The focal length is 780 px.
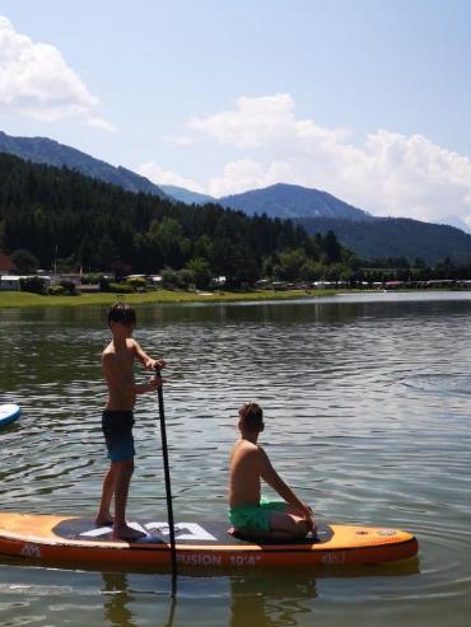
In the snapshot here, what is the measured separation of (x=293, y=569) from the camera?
1002 centimetres

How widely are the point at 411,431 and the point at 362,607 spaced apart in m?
10.8

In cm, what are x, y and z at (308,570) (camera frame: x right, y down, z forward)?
(89, 319, 1008)

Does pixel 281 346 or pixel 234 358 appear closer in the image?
pixel 234 358

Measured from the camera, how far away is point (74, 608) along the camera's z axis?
8969 mm

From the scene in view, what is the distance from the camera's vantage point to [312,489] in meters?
14.3

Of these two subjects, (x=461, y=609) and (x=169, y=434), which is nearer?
(x=461, y=609)

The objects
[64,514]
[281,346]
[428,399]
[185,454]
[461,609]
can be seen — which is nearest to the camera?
[461,609]

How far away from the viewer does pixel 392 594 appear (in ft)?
31.2

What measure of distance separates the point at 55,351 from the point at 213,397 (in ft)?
61.1

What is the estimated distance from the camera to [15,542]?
33.5ft

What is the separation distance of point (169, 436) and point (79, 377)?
1266cm

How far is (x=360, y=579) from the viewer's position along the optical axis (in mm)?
9930

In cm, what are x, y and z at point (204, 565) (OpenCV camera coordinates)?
(-40, 312, 995)

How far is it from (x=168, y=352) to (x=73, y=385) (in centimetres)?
1363

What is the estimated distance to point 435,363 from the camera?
116 feet

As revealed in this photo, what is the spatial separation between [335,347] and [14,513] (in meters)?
33.2

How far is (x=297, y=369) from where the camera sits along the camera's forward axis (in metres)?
33.3

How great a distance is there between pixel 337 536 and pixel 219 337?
4167cm

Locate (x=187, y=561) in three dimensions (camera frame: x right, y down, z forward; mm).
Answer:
(-608, 3082, 9950)

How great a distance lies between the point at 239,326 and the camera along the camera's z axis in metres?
65.0

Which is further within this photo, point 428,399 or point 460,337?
point 460,337

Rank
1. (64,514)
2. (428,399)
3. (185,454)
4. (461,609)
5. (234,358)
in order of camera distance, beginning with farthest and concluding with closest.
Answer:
(234,358) > (428,399) > (185,454) > (64,514) > (461,609)
